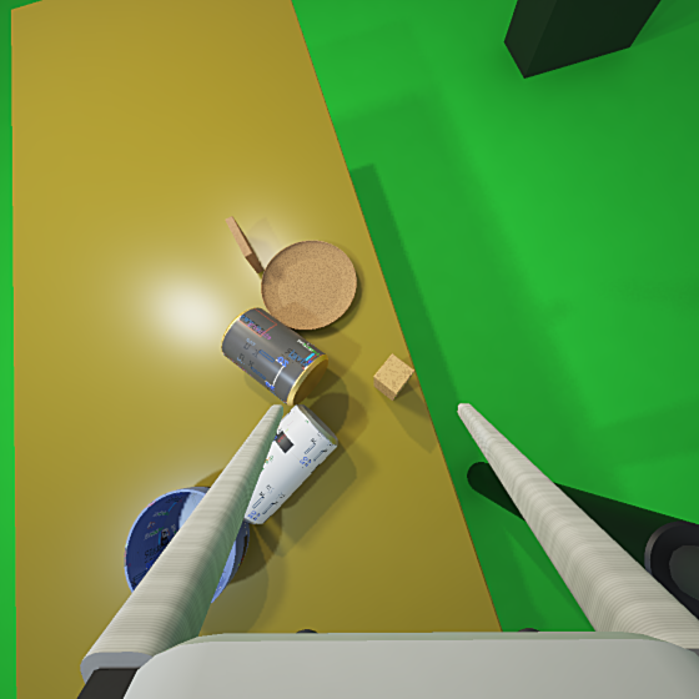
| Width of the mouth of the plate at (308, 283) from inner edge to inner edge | 12.9 centimetres |
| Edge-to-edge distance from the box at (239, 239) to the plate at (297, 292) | 0.8 centimetres |
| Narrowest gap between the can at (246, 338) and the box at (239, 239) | 7.2 centimetres |
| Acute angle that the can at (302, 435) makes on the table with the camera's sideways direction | 46 degrees |
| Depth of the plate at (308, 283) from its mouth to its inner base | 1.2 centimetres |
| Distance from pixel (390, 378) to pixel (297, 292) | 19.5 centimetres |
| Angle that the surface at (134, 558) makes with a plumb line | 2 degrees |
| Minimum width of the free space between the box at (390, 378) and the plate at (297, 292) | 9.1 centimetres |
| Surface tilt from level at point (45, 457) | 0 degrees |
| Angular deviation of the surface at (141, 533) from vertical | 3 degrees |
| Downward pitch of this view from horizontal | 75 degrees |
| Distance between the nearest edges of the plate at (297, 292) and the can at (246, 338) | 0.7 centimetres |
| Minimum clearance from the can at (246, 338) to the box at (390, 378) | 6.1 centimetres |
